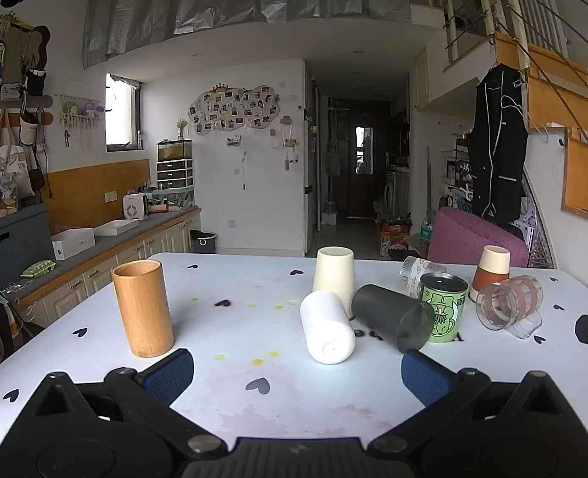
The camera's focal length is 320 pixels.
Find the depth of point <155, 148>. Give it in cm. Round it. 297 cm
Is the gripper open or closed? It's open.
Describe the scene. A gripper faces a white table with small heart shapes on it, where several cups and containers stand or lie on their sides. Behind it is a home interior with a long counter and cabinets on the left, a photo display on the white wall and a hallway leading to a dark door. On the right are a pink piece of furniture and dark hanging clothing.
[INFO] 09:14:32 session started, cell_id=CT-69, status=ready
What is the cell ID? The cell ID is CT-69.
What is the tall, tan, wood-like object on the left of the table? It looks like a bamboo or wooden cup.
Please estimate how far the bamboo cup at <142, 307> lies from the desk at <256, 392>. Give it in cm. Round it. 18 cm
